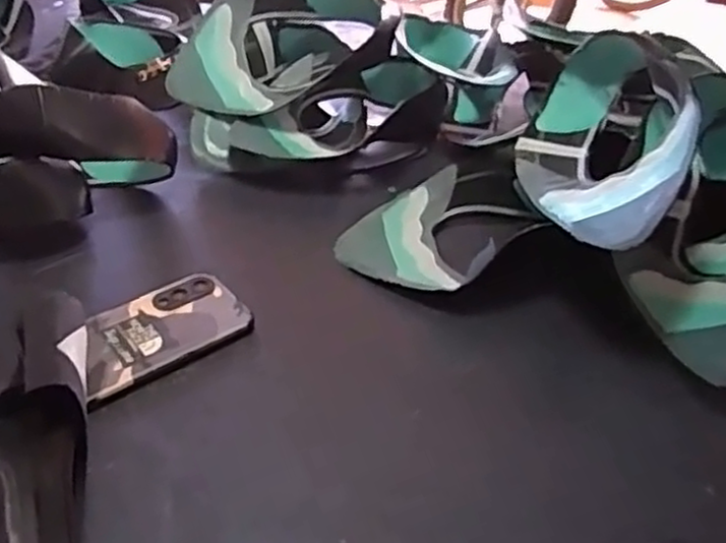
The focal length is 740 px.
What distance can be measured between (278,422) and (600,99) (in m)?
0.467

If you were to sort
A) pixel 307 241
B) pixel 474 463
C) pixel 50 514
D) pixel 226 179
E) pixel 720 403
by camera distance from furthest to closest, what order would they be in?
1. pixel 226 179
2. pixel 307 241
3. pixel 720 403
4. pixel 474 463
5. pixel 50 514

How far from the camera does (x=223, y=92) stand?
75.8 cm

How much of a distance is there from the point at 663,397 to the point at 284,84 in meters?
0.481

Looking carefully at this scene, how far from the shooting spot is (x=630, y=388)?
57.3 centimetres

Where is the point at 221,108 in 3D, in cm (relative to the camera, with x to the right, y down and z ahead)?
(-14.9, -17.1, 75.6)

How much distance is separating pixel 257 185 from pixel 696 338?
414mm

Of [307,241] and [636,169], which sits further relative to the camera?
[307,241]

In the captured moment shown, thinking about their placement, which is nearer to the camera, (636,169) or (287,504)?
(287,504)

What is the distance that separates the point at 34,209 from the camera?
615mm

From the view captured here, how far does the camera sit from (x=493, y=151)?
781 mm

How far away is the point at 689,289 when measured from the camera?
0.606 m

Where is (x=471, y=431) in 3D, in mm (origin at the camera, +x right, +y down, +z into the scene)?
(73, 110, 521)

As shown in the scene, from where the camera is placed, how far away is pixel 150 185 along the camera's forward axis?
0.714 m

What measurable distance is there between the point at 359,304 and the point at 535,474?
193 mm

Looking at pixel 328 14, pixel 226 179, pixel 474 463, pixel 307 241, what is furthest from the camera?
pixel 328 14

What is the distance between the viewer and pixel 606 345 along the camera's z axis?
2.004 ft

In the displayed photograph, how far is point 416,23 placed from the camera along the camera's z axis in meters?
0.965

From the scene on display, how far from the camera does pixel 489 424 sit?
0.527 meters

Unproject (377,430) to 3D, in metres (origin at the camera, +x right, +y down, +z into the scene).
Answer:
(0.009, 0.108, 0.511)

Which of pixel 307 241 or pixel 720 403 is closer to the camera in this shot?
pixel 720 403

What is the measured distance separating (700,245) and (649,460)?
0.207 metres

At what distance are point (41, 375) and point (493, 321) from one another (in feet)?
1.135
